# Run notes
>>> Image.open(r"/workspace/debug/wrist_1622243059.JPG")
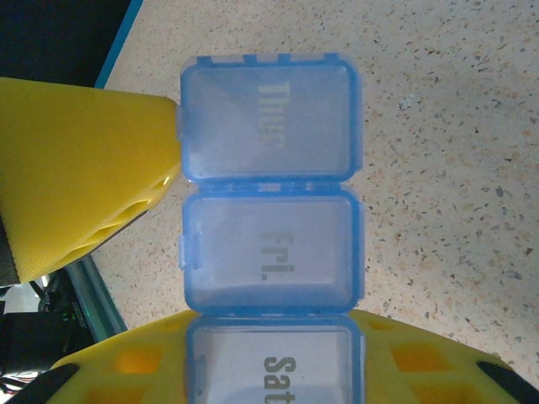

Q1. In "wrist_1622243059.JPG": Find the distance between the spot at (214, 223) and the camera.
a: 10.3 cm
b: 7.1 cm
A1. b: 7.1 cm

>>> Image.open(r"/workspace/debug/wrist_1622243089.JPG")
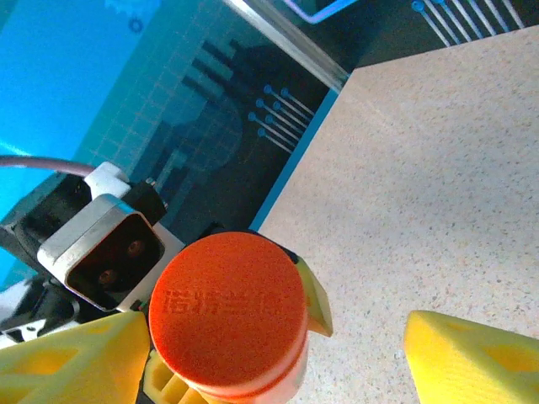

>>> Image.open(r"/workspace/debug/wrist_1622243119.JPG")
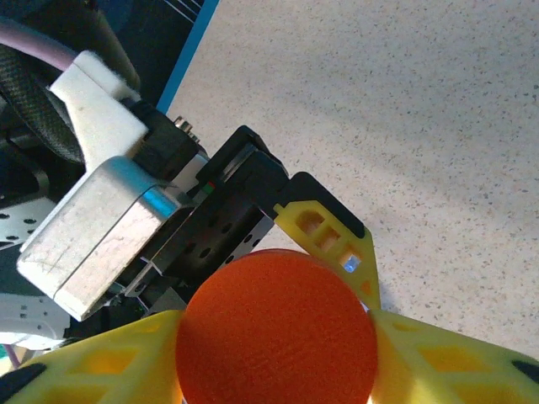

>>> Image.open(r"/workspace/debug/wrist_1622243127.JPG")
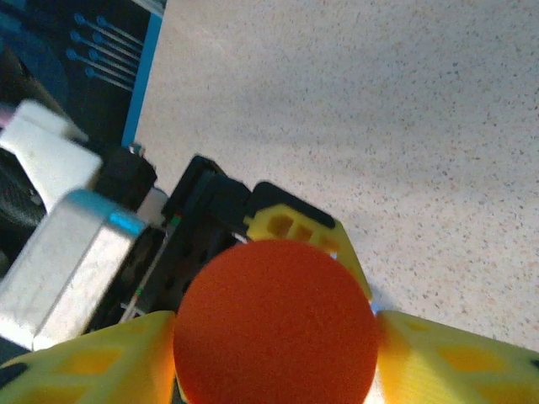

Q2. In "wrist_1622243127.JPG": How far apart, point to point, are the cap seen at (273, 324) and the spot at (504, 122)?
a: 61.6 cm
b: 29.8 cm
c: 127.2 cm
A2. b: 29.8 cm

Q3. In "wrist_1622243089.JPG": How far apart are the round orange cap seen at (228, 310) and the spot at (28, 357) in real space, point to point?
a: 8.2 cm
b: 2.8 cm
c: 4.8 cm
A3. c: 4.8 cm

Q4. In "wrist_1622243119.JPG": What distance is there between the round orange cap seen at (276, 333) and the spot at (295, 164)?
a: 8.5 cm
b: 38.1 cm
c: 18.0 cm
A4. b: 38.1 cm

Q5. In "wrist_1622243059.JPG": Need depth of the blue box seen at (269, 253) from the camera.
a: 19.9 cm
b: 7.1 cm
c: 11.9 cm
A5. b: 7.1 cm

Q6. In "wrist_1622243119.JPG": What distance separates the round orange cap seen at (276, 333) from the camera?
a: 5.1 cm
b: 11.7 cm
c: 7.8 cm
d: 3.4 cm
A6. c: 7.8 cm

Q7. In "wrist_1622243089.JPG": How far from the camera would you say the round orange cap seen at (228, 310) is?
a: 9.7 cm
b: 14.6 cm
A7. a: 9.7 cm

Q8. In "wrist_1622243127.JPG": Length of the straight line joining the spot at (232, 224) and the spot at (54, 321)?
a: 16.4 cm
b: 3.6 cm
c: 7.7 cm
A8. c: 7.7 cm

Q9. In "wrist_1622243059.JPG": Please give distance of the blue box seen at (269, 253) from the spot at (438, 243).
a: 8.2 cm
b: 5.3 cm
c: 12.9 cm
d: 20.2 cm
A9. c: 12.9 cm

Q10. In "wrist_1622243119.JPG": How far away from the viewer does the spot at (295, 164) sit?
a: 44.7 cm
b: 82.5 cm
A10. a: 44.7 cm

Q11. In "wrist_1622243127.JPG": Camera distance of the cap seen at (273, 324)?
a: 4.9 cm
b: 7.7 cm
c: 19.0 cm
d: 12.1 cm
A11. b: 7.7 cm

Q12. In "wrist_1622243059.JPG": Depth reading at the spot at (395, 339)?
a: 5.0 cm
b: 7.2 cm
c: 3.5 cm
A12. b: 7.2 cm

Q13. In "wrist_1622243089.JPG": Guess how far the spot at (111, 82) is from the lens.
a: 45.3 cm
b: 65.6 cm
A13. b: 65.6 cm

